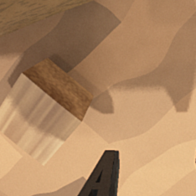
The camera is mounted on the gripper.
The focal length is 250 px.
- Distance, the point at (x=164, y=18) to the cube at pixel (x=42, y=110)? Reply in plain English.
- The distance is about 2.5 inches.
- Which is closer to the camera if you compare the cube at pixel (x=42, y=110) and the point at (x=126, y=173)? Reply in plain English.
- Pretty sure it's the cube at pixel (x=42, y=110).
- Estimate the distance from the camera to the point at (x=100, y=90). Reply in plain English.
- Roughly 4.6 inches.
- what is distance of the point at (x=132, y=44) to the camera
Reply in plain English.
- 4.2 inches, roughly.
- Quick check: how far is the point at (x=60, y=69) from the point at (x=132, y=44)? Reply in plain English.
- My estimate is 1.4 inches.
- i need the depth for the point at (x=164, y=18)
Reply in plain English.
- Maybe 4.0 inches.
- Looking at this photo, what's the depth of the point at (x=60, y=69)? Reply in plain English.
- Maybe 4.5 inches.
